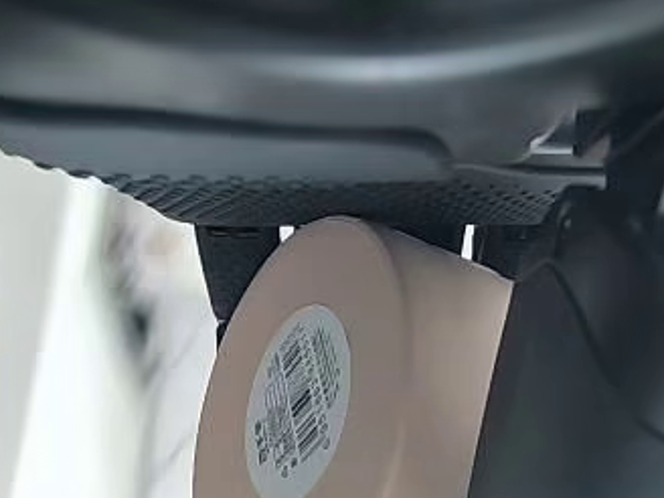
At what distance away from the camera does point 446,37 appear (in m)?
0.05

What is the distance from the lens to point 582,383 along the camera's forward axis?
0.05 meters

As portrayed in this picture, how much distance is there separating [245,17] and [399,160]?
0.067 ft

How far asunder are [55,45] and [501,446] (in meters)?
0.05

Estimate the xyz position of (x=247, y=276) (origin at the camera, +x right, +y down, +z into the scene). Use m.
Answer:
(-0.018, 0.006, 0.133)

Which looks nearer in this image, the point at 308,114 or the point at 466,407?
the point at 308,114

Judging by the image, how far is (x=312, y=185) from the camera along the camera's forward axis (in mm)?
101

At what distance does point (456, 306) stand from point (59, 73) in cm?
5.8

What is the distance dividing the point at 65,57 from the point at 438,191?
5.9 cm

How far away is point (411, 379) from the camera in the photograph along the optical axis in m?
0.08

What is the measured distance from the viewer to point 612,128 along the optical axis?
0.06 m

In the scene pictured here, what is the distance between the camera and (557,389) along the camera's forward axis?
0.06 meters

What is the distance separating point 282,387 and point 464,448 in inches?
1.43

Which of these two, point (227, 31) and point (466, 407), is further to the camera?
point (466, 407)

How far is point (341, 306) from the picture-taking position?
98mm

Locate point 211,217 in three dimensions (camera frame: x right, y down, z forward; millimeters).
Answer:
(-22, -5, 118)

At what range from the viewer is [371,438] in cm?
8.1

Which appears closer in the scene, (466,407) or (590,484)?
(590,484)

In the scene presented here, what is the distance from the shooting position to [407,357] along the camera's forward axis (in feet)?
0.27

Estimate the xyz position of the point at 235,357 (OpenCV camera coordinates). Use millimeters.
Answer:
(-19, 22, 121)

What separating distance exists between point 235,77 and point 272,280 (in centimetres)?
6.7
